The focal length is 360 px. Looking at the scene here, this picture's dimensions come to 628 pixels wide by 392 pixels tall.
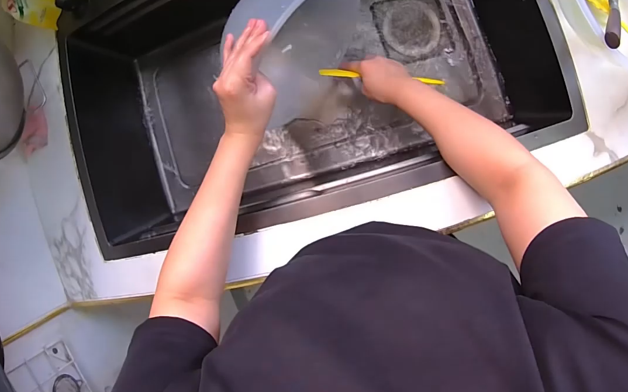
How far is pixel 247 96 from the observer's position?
1.167 ft

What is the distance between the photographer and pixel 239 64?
1.142ft

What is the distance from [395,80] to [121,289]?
53.2 cm

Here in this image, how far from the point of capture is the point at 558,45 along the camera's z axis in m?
0.369

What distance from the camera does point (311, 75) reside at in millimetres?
602

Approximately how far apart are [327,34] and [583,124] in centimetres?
43.1

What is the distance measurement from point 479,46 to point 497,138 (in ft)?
1.101

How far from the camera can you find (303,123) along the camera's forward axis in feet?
2.103

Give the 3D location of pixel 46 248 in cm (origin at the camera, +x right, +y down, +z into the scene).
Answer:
(-50.0, 11.7, 53.6)

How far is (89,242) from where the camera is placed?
510 millimetres

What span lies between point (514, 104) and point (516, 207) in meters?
0.368

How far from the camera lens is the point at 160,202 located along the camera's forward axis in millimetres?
668

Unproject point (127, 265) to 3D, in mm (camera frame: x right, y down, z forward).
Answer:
(-290, 116, 505)

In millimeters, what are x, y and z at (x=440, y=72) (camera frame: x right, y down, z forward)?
(227, -216, 585)

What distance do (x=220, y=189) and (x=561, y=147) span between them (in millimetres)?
432

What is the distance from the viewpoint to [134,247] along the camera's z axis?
49.8cm

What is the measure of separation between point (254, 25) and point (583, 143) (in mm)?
453

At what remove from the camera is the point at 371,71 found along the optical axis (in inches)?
19.23
